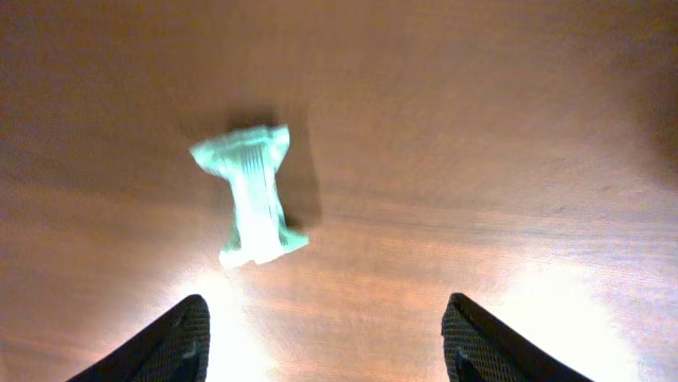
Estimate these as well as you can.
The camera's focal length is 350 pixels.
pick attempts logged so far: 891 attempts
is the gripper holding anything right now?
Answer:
no, nothing
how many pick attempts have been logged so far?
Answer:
891 pick attempts have been logged so far.
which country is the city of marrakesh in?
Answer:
morocco
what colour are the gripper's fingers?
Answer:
black
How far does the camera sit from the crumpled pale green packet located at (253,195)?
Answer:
approximately 27.5 cm
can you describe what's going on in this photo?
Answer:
a small pale green object, narrow in the middle and wider at both ends, lies on a brown wooden-looking surface. two dark gripper fingers poke in from the bottom edge, and bright light reflects off the surface. the picture is a bit blurry.
